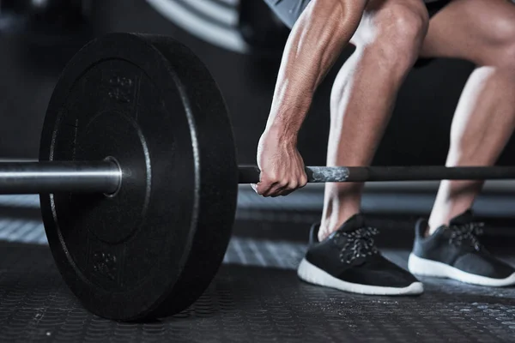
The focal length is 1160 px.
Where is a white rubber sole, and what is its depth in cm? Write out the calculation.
Pixel: (349, 286)
Endpoints: (297, 273), (421, 292)
Apparent size = sqrt((421 - 297)^2 + (292 - 273)^2) = 125 px
Real size: about 25.7 cm
Distance from the camera = focal length * real size / apparent size = 1160 * 25.7 / 125 = 238.5 cm
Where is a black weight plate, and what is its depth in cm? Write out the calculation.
Pixel: (155, 185)
Endpoints: (137, 36), (142, 316)
Apparent size = sqrt((142 - 137)^2 + (316 - 36)^2) = 280 px
Real size: about 46.6 cm
Distance from the camera = focal length * real size / apparent size = 1160 * 46.6 / 280 = 193.1 cm
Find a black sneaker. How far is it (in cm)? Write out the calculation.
Pixel: (354, 263)
Endpoints: (309, 247), (422, 286)
Apparent size = sqrt((422 - 309)^2 + (286 - 247)^2) = 120 px
Real size: about 24.5 cm
Distance from the camera = focal length * real size / apparent size = 1160 * 24.5 / 120 = 236.8 cm
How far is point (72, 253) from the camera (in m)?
2.057
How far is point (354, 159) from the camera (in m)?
2.374
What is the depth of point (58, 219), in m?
2.084
